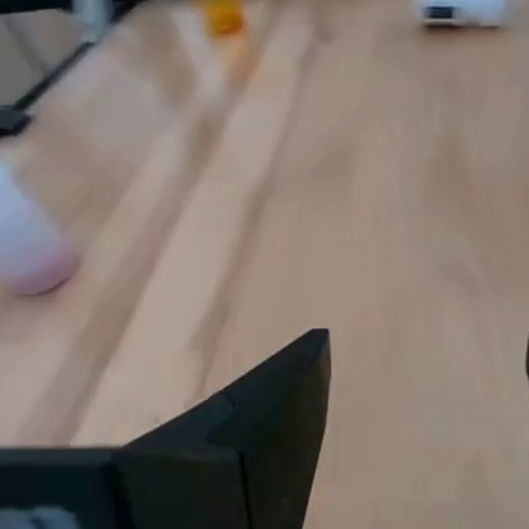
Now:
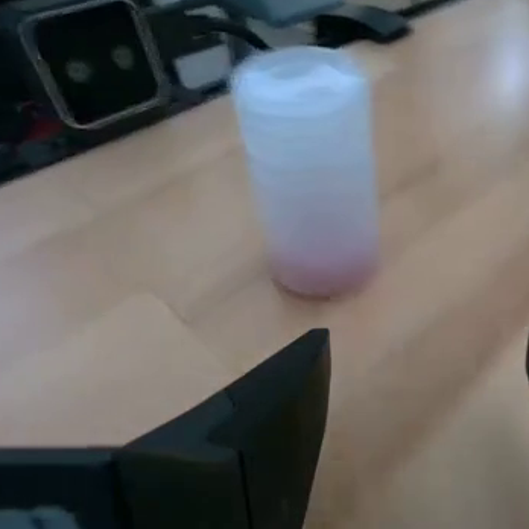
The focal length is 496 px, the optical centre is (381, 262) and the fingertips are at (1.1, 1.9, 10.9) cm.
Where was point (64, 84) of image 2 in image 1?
out of view
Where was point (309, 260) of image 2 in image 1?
[24, 275]
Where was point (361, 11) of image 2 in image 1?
out of view
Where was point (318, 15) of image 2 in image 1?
out of view
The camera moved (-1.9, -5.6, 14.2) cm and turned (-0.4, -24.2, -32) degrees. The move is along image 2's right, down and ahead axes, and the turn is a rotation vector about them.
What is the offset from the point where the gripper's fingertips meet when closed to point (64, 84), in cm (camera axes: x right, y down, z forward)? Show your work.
Match in image 1: out of view, so can't triangulate
Depth by eye ≈ 18.9 cm
Right of the camera ≈ -12.2 cm
Down from the camera ≈ -6.9 cm
From the fingertips = (right, down, depth) − fingertips = (-12.2, -6.9, 18.9) − (1.1, 1.9, 10.9) = (-13.3, -8.8, 8.0) cm
Between the fingers? no
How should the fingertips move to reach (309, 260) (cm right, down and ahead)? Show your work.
Match in image 1: (24, 275)
Lens distortion: small
Corrected for the turn = (24, 275) rotated by (0.4, 24.2, 32) degrees = (309, 162)
Parallax in y = 162 − 260 = -98 px
Pixels from centre = 162 − 262 = -100 px
Depth = (focal length × move down − pixels from centre × move ahead) / parallax = (496 × (-5.6) − (-100) × 14.2) / (-98) = (-2777.6 − (-1420)) / (-98) = -1357.6 / (-98) = 13.9 cm
Right of the camera = (x − centre x) × depth / focal length = (309 − 381) × 13.9 / 496 = -2.0 cm
Down from the camera = (y − centre y) × depth / focal length = (260 − 262) × 13.9 / 496 = -0.1 cm
From the fingertips = (right, down, depth) − fingertips = (-2.0, -0.1, 13.9) − (1.1, 1.9, 10.9) = (-3.1, -2.0, 3.0) cm
Between the fingers? no
